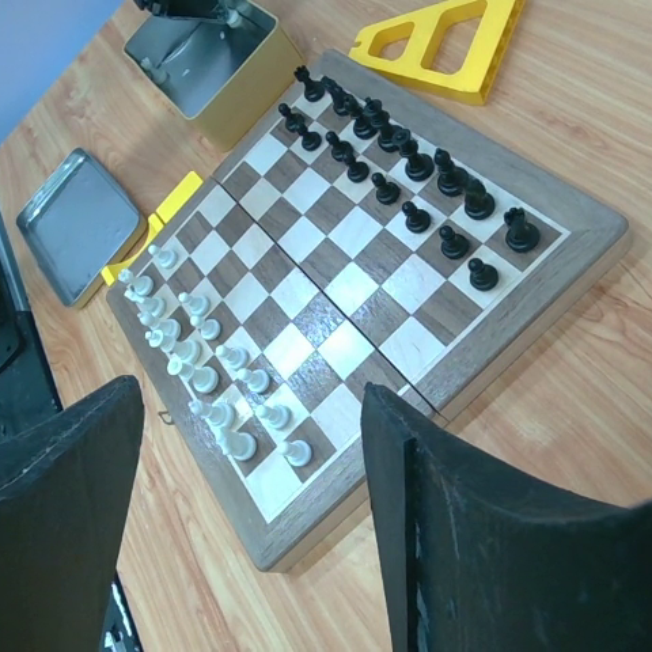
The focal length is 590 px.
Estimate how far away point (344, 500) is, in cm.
33.7
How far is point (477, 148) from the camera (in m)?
0.369
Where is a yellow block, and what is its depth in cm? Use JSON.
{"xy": [420, 26], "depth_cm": 44.7}
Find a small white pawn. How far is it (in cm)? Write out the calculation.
Position in the image: (200, 376)
Edges: (169, 362), (215, 385)
Size in pixels = √((215 - 169)² + (385 - 362)²) = 51 px
True size ≈ 3.8 cm
Distance from the camera = focal length · true size / size in pixels = 590 · 3.8 / 51 = 44.0 cm
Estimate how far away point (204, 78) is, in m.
0.599
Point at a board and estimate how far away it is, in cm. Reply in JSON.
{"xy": [344, 302], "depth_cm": 38.2}
